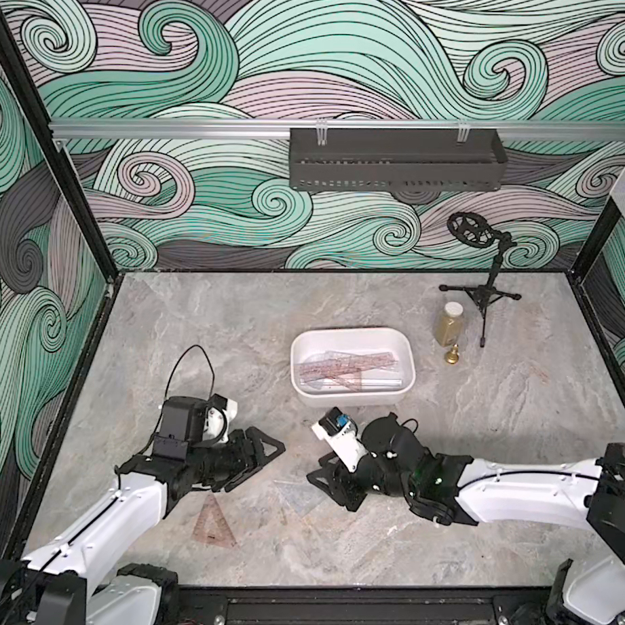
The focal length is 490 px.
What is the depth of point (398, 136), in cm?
96.0
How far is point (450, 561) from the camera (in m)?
0.809
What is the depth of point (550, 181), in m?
1.089
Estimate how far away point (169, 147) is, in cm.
102.4
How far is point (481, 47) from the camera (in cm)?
87.4
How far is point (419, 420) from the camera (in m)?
0.971
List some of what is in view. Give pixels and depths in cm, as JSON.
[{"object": "red straight ruler", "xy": [332, 364], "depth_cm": 104.6}, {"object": "white plastic storage box", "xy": [344, 366], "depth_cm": 103.9}, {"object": "pink tall triangle ruler", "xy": [351, 381], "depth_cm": 102.6}, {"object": "black front base rail", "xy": [176, 611], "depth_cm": 68.1}, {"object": "pink small triangle ruler", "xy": [212, 528], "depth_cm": 84.3}, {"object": "spice jar with white lid", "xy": [449, 322], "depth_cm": 103.2}]
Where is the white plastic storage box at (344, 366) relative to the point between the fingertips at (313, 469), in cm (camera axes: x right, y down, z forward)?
6.2, -14.7, 21.4
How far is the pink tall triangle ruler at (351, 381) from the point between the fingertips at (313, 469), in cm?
24.6
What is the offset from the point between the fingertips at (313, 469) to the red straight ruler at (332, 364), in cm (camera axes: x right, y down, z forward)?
3.7, -15.2, 22.1
